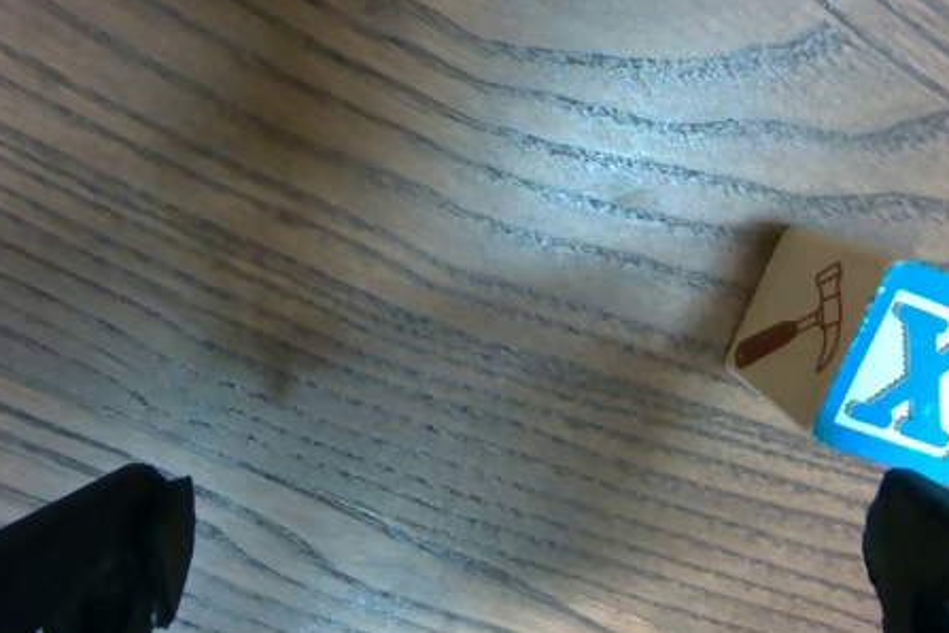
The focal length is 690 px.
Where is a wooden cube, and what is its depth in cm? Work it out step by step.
Location: (886, 349)
Endpoints: (843, 447), (916, 263)
Size in pixels = √((916 - 843)² + (447 - 263)²) = 198 px
Physical size ≈ 3.0 cm
Distance from the camera = focal length · physical size / size in pixels = 690 · 3.0 / 198 = 10.5 cm
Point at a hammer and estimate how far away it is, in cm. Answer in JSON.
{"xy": [767, 343], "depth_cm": 12.4}
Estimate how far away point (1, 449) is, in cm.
12.1
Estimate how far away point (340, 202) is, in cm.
12.0
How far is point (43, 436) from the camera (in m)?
0.122
